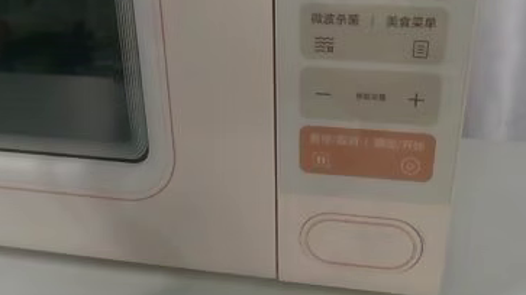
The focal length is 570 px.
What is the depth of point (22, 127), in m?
0.285
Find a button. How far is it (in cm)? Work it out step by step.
Location: (360, 243)
Opposite edges: (300, 236), (422, 247)
Apparent size = √((422 - 300)² + (247 - 236)²) = 122 px
Real size ≈ 5.7 cm
Distance from the camera = focal length × real size / apparent size = 570 × 5.7 / 122 = 26.6 cm
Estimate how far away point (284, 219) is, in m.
0.270
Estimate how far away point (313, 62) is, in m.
0.236
